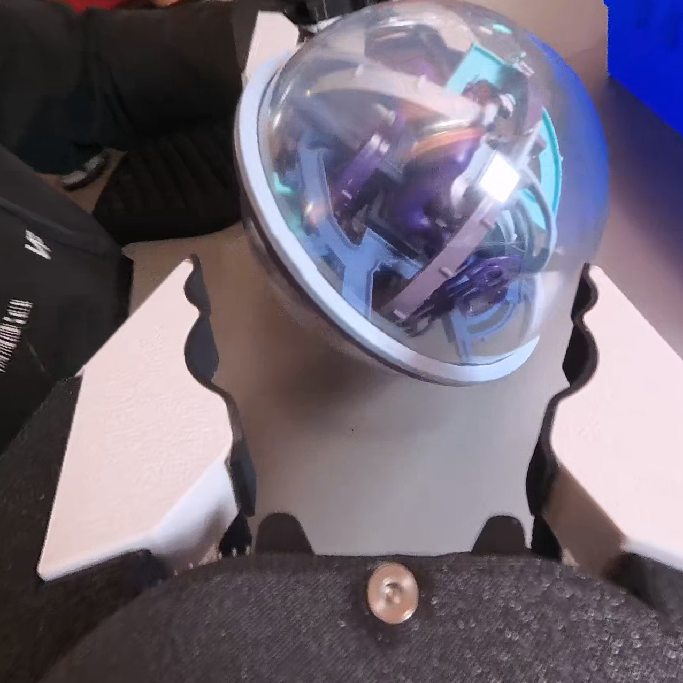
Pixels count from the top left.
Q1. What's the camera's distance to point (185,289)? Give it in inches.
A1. Estimated at 4.5 inches.

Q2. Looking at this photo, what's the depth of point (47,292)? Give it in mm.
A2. The camera is 309 millimeters from point (47,292).

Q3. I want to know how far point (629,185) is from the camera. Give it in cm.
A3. It's roughly 23.3 centimeters from the lens.

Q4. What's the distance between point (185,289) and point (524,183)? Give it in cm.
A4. About 10.4 centimeters apart.

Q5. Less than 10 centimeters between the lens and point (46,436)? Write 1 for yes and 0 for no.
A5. 1

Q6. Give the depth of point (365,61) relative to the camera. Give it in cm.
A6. 13.5 centimeters from the camera.

